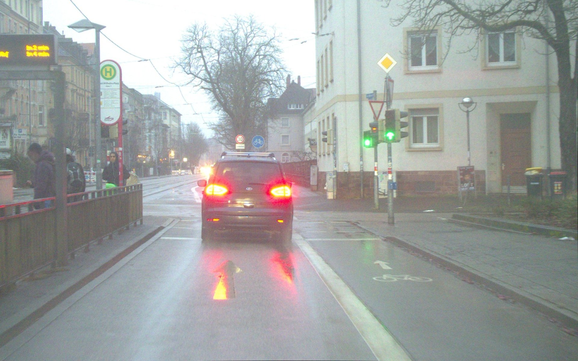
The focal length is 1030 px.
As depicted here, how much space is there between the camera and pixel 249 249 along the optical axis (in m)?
19.6

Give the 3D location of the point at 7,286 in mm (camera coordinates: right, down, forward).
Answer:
(-2876, 1121, 10617)

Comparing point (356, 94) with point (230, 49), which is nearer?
point (356, 94)

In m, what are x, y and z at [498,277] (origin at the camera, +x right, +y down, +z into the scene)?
(2.74, 1.29, 13.31)

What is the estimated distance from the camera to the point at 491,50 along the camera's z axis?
1534 inches

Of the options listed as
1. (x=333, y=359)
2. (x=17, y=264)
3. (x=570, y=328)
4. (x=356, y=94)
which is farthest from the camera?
(x=356, y=94)

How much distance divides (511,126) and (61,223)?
92.9 ft

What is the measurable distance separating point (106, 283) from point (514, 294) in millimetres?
5068

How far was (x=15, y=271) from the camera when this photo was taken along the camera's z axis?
10983mm

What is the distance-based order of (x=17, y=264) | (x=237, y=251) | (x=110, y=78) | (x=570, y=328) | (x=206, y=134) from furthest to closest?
(x=206, y=134)
(x=110, y=78)
(x=237, y=251)
(x=17, y=264)
(x=570, y=328)

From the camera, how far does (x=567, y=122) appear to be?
124ft

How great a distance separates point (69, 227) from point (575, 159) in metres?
23.6

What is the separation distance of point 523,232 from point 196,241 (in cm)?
663

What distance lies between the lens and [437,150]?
39803 mm

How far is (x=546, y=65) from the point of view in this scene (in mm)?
38079

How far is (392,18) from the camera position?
40392 mm

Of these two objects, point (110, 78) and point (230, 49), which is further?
point (230, 49)

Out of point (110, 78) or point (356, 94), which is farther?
point (356, 94)

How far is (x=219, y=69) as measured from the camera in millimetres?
68062

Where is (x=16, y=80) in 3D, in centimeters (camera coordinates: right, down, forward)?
(-371, -132, 1415)

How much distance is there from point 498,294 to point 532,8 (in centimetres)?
2780

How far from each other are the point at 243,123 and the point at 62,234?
5492 cm

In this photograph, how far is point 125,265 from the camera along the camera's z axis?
15.7 metres
